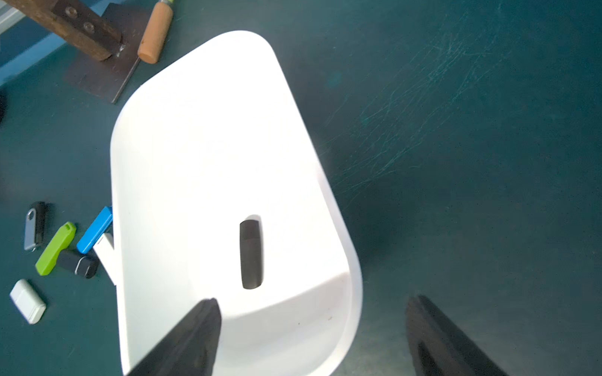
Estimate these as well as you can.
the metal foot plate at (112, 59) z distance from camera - 379 millimeters
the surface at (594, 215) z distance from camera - 164 millimeters
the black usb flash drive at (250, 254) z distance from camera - 224 millimeters
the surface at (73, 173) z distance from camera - 340 millimeters
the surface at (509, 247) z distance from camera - 174 millimeters
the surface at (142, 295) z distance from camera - 195 millimeters
